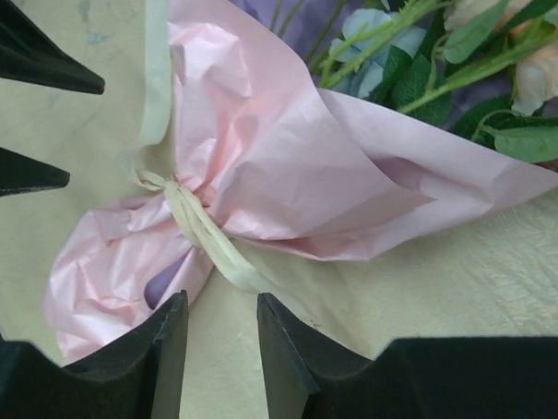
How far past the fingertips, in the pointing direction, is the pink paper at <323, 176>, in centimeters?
In the pointing direction, the distance still to close between the jaws and the pink paper at <323, 176> is 6.2 centimeters.
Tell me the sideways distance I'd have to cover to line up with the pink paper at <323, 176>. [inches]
Lining my fingers up with the pink paper at <323, 176> takes a sideways move of 1.9 inches right.
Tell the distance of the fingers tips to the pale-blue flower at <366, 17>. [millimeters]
The pale-blue flower at <366, 17> sits 183 millimeters from the gripper's fingertips.
